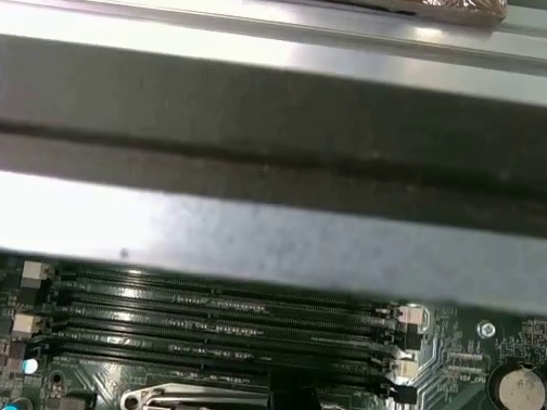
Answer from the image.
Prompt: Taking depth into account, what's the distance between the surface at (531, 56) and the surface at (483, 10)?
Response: 0.038 m

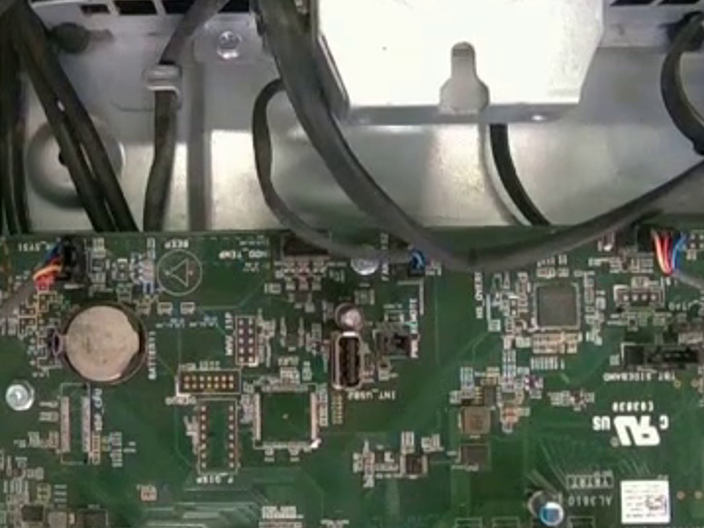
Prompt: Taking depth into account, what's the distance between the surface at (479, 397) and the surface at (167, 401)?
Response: 0.084 m

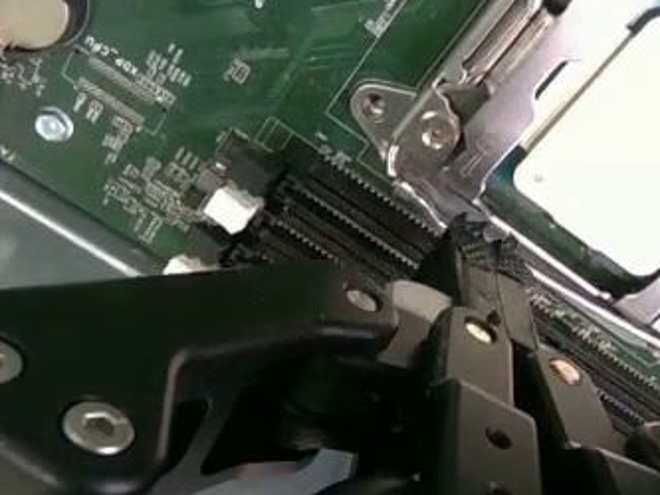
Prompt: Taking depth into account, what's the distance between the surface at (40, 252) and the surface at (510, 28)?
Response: 0.110 m

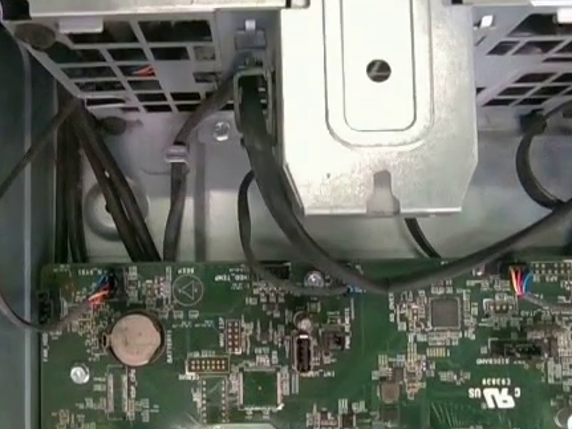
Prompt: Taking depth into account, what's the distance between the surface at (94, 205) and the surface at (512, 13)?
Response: 0.169 m

